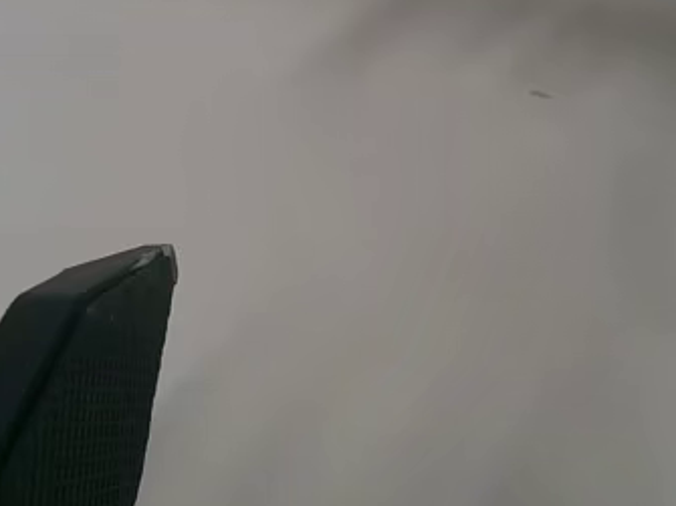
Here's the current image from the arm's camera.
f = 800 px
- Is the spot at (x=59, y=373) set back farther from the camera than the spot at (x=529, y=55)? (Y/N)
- N
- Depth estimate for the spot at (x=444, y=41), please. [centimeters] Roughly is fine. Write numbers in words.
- twenty-five centimetres
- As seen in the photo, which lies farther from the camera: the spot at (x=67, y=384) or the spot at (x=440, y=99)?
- the spot at (x=440, y=99)
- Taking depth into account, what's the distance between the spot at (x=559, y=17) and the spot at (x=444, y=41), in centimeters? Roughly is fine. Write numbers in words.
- four centimetres
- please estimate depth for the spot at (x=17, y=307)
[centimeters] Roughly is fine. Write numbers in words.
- eight centimetres
